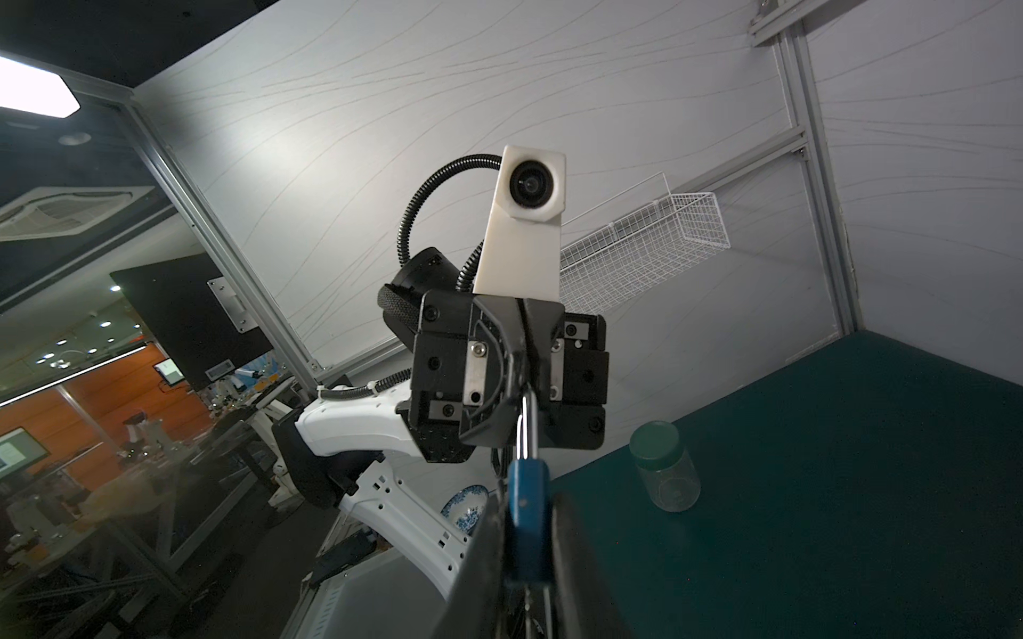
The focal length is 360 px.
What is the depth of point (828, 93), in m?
0.596
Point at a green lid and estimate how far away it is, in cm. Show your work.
Location: (655, 444)
Endpoints: (631, 454), (680, 437)
Span in the image = √((680 - 631)² + (454 - 437)²) = 52 px
True span ≈ 7.8 cm
Distance = focal length × true span / span in the image = 360 × 7.8 / 52 = 54.0 cm
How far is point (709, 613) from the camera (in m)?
0.442
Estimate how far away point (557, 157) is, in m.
0.181
